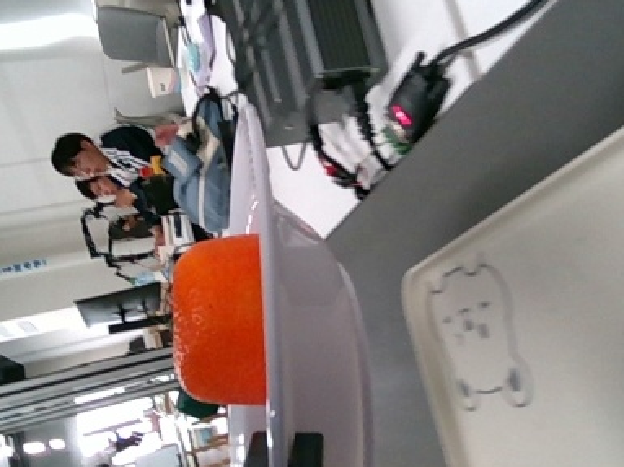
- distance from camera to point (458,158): 41.2 centimetres
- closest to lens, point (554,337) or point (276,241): point (276,241)
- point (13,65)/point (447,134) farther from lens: point (13,65)
